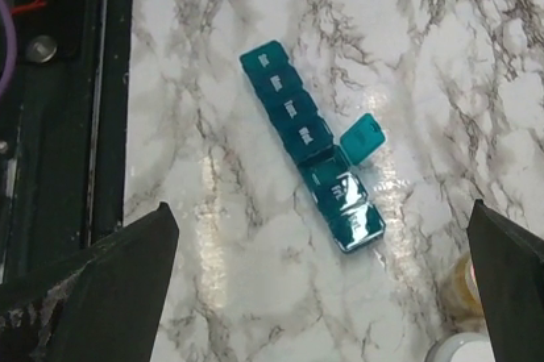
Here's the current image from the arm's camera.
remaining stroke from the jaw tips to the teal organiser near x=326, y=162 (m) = 0.19
